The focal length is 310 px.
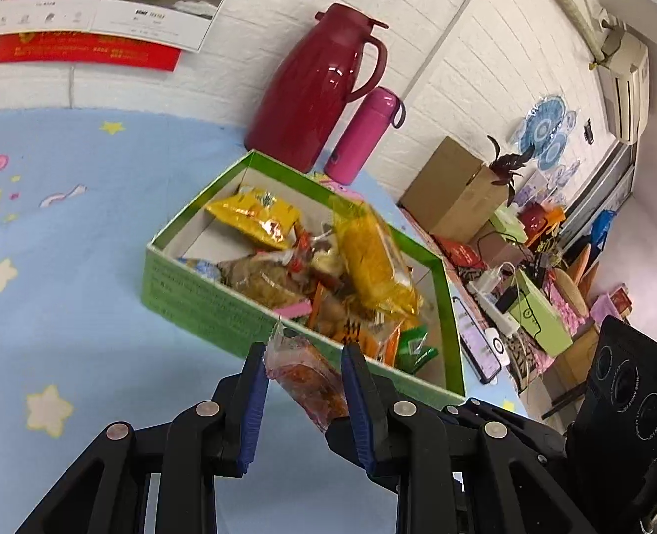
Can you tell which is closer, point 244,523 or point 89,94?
point 244,523

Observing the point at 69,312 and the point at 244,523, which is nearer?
the point at 244,523

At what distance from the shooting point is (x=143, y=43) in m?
0.314

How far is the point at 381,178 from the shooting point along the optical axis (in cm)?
79.5

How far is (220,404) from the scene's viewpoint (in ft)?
0.256

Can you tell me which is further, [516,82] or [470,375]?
[516,82]

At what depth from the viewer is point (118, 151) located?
322 millimetres

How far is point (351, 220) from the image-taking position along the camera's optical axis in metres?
0.247

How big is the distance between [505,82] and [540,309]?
2.156ft

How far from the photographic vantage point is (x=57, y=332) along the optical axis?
0.156 m

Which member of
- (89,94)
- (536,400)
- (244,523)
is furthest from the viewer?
(536,400)

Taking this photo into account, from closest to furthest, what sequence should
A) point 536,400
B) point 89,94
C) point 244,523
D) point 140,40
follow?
1. point 244,523
2. point 140,40
3. point 89,94
4. point 536,400

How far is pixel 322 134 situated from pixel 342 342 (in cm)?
38.3

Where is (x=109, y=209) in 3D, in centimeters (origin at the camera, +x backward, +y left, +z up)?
(-25.6, 22.8, 6.2)

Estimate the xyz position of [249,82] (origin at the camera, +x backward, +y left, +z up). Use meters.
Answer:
(-0.467, 0.136, 0.335)

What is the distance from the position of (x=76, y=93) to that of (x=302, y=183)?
1.437 ft

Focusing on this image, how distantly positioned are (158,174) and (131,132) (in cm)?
12.7

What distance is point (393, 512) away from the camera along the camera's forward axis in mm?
191

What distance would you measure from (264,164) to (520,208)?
4.522 ft

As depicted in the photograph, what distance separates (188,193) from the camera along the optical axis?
13.15 inches

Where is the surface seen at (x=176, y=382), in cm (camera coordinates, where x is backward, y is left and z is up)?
(-19.0, 10.9, -8.4)

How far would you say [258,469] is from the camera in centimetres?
17.6

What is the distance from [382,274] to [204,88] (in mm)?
468
